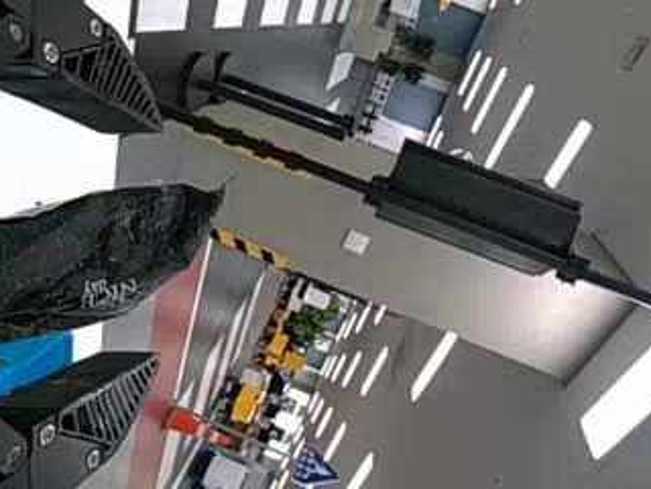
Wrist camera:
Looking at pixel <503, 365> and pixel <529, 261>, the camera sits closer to pixel <529, 261>.
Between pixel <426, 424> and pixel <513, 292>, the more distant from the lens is pixel <426, 424>.
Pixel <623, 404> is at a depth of 2.14 meters.
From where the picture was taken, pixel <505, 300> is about 2.47 meters away.
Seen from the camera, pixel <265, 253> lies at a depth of 2.68 meters.
